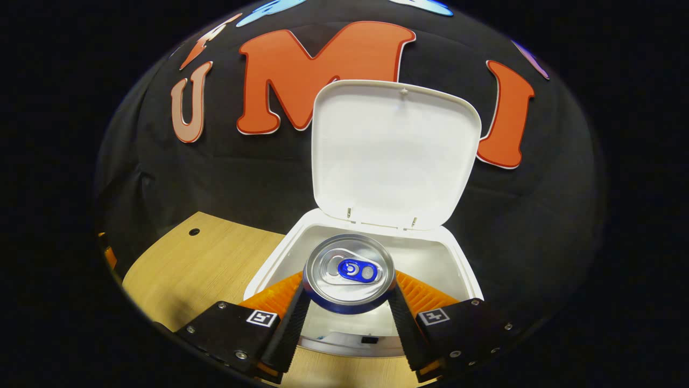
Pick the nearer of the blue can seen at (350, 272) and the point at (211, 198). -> blue can seen at (350, 272)
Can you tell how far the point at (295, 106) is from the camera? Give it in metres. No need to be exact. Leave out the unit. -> 0.26
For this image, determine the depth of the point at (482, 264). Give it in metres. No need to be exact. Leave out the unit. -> 0.43
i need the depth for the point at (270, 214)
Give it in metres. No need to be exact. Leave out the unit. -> 0.48
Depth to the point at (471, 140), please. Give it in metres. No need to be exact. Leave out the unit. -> 0.14
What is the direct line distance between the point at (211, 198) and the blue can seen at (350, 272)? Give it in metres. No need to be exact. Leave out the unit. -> 0.64
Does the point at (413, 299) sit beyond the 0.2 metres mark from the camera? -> no
